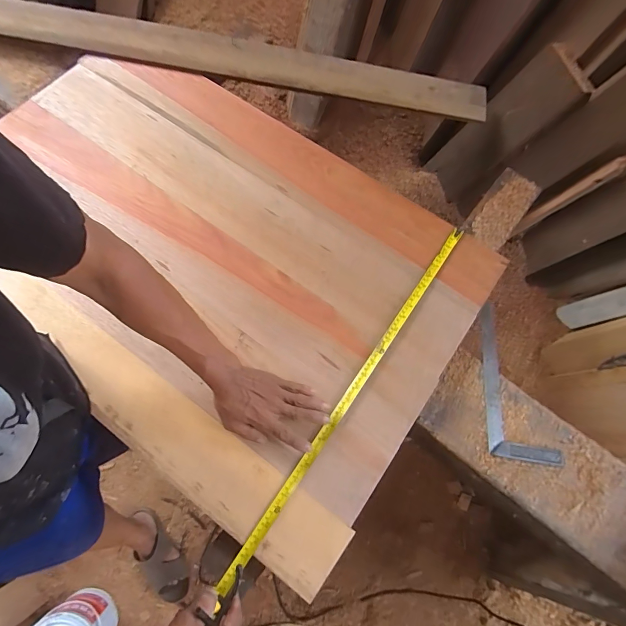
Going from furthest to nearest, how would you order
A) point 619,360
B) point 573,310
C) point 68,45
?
point 573,310 > point 619,360 > point 68,45

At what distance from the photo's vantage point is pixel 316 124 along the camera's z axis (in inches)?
43.75

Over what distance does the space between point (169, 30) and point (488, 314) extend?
0.912 meters

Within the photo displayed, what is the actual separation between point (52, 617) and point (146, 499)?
1.103 ft

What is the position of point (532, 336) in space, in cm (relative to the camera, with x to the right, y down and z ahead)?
(63.0, 7.6, 111.8)

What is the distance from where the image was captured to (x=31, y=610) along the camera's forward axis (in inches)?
34.56

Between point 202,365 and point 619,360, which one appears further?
point 619,360

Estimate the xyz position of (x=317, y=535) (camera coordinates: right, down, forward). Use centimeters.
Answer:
(0.5, 32.9, 51.4)

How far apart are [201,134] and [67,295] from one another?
0.421 metres

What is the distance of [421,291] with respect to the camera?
685mm

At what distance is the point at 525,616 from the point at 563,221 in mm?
1085

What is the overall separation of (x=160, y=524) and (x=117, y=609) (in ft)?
0.841

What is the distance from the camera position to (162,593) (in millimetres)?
955

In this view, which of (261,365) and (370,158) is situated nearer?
(261,365)

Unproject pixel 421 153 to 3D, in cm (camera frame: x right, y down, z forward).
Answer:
(30.5, -45.4, 112.3)

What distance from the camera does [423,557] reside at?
3.521 feet

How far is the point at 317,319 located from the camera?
0.649 m

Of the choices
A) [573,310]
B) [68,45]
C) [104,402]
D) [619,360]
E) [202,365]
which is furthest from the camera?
[573,310]

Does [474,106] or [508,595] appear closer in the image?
[474,106]

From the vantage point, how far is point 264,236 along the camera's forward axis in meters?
0.695

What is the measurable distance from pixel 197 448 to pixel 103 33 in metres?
0.905

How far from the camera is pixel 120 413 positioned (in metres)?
0.541

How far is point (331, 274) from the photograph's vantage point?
68.5 cm
